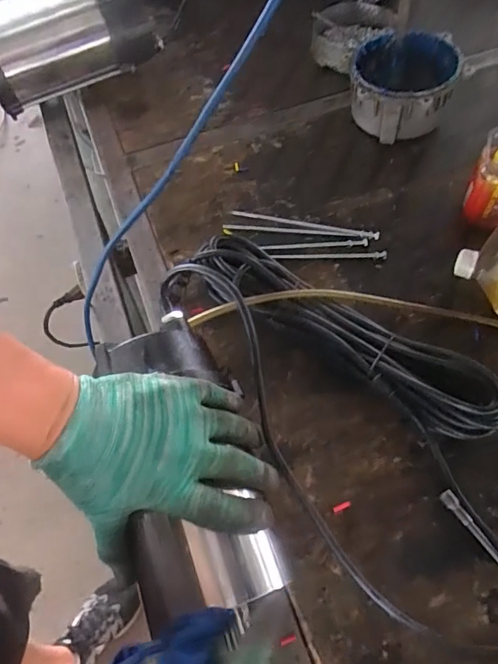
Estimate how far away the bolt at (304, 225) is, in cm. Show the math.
Edges: (229, 214), (379, 237)
Physical size ≈ 19.6 cm
Size in the image = √((379 − 229)² + (237 − 214)²) = 152 px
Focal length ≈ 490 px
Depth = focal length × physical size ÷ size in the image = 490 × 19.6 ÷ 152 = 63.2 cm
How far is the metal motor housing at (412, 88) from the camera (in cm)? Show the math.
Edges: (392, 31), (392, 144)
Physical size ≈ 16.1 cm
Size in the image = 144 − 31 = 113 px
Depth = focal length × physical size ÷ size in the image = 490 × 16.1 ÷ 113 = 69.8 cm
